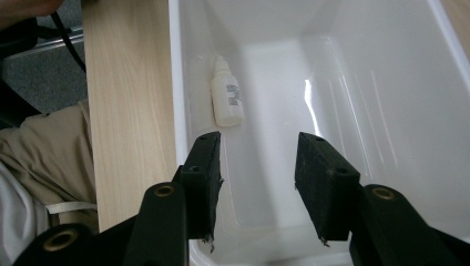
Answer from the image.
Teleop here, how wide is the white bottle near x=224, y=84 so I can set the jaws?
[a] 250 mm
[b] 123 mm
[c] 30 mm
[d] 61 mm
[c]
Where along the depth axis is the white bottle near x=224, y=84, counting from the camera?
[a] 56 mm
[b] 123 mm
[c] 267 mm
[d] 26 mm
[c]
